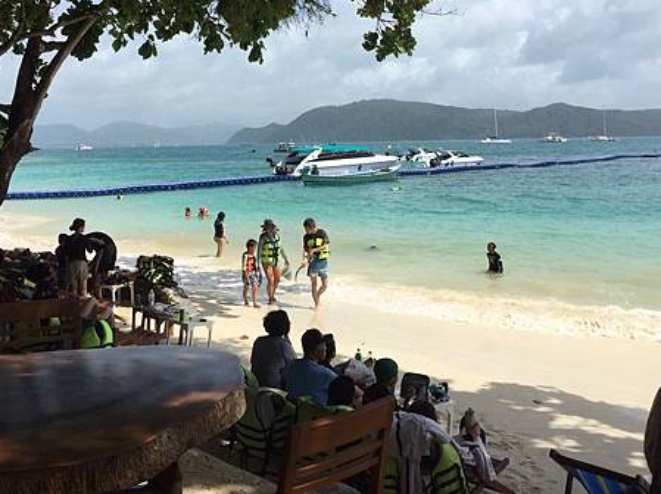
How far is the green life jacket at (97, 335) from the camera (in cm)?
478.9
